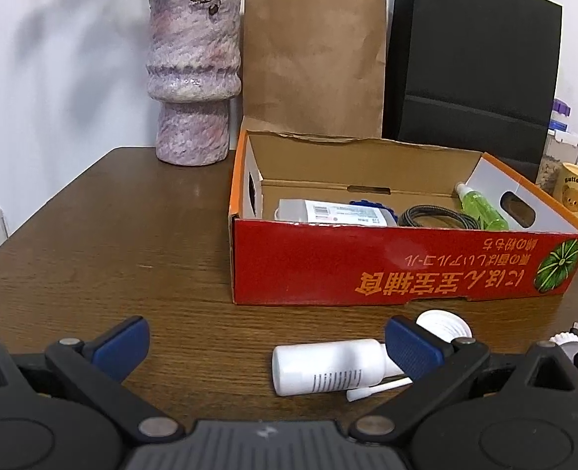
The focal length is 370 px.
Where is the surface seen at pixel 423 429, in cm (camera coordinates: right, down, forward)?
(2.5, 3.6, 5.8)

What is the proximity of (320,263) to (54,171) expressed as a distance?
2.042 ft

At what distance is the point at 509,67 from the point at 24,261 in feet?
2.06

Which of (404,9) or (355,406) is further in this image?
(404,9)

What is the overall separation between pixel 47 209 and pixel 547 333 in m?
0.52

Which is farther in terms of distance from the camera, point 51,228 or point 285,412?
point 51,228

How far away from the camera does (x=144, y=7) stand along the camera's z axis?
478 mm

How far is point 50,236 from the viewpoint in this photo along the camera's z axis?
1.024 ft

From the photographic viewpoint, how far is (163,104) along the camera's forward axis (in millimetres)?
467

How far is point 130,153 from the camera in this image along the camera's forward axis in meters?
0.54

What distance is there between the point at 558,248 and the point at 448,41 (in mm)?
307

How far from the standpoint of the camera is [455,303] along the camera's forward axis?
276 mm

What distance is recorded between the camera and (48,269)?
0.880 ft

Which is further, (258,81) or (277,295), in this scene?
(258,81)

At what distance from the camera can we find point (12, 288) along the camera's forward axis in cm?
24.0

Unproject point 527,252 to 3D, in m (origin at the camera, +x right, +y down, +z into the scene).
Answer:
(0.195, 0.015, 0.258)

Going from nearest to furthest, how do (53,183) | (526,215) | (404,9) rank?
(526,215) → (404,9) → (53,183)

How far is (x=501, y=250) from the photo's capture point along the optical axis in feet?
0.83

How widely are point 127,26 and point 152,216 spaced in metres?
0.36

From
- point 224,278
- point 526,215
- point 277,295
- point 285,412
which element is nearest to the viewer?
point 285,412

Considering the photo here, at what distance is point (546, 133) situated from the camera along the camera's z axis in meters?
0.46

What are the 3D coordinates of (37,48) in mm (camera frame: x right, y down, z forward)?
(-453, -339, 494)

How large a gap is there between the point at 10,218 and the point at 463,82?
916 millimetres
